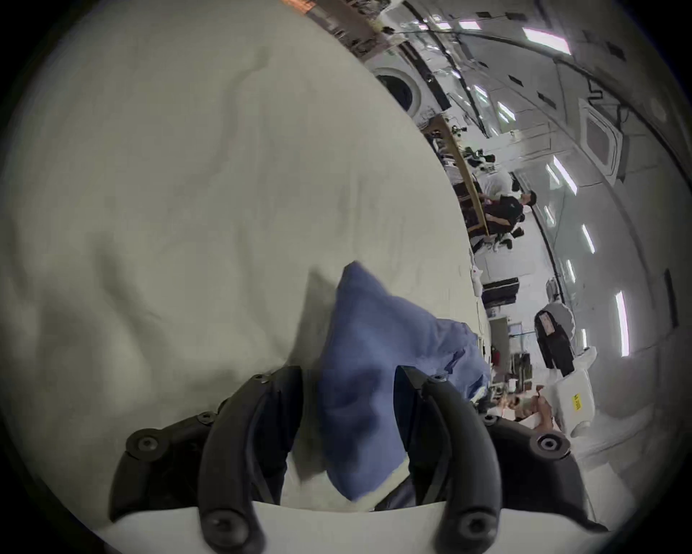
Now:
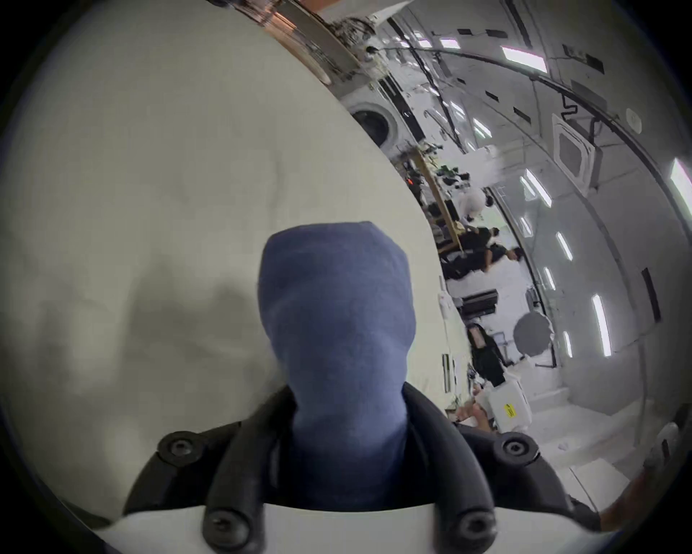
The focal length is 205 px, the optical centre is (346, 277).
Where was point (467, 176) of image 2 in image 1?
[492, 158]
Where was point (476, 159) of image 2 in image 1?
[500, 143]
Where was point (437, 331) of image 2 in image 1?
[470, 308]
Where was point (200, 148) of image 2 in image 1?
out of view
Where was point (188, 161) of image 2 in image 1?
out of view
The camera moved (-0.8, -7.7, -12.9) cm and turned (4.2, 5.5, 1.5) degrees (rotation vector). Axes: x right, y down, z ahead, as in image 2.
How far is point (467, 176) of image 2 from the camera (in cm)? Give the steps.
In image 1: (492, 158)
Lens distortion: too large to triangulate
Depth by eye ≈ 368.8 cm
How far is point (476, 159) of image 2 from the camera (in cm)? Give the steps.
In image 1: (500, 143)
Lens distortion: too large to triangulate
Depth by eye ≈ 514.3 cm
